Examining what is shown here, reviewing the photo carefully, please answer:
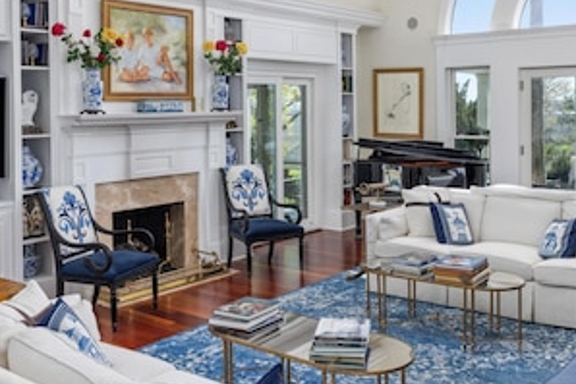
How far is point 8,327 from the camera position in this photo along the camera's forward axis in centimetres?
245

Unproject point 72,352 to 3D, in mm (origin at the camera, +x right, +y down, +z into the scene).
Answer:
(-707, 518, 2306)

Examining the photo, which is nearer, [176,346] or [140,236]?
[176,346]

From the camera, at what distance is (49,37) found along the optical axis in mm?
5356

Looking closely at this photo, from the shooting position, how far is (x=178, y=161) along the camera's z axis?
642 centimetres

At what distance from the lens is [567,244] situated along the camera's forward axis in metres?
4.98

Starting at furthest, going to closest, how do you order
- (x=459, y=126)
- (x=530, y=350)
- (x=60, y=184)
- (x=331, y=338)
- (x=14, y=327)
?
(x=459, y=126) > (x=60, y=184) > (x=530, y=350) > (x=331, y=338) > (x=14, y=327)

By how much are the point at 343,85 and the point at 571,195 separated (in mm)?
3773

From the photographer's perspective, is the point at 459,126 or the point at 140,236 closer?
the point at 140,236

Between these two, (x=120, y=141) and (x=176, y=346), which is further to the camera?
(x=120, y=141)

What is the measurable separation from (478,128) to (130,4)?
182 inches

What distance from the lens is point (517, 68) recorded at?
7.75m

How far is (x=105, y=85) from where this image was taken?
18.9ft

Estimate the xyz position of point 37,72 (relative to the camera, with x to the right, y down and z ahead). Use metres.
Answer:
(-2.04, -0.98, 5.42)

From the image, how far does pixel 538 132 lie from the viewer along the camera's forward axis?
25.6 ft

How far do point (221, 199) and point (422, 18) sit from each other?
144 inches

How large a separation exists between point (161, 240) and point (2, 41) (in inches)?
93.3

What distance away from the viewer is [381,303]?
16.2 feet

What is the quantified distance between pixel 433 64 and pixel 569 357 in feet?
16.1

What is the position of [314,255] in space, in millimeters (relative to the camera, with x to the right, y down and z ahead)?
(274, 644, 7129)

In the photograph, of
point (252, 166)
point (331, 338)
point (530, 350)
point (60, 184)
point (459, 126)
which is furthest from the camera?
point (459, 126)

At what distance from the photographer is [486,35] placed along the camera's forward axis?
788cm

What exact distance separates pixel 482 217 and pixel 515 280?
4.52ft
